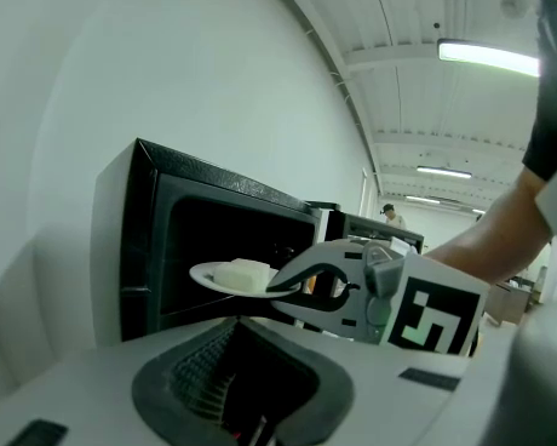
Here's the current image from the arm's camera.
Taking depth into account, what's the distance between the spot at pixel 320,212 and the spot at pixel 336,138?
1.863 metres

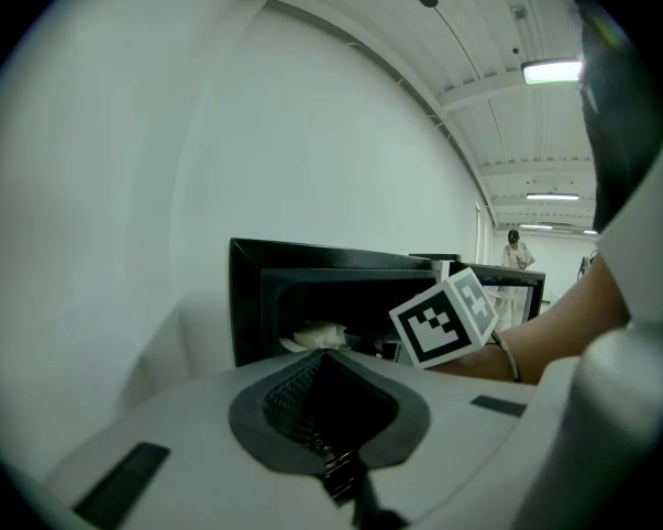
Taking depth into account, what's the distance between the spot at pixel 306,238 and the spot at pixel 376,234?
0.429 metres

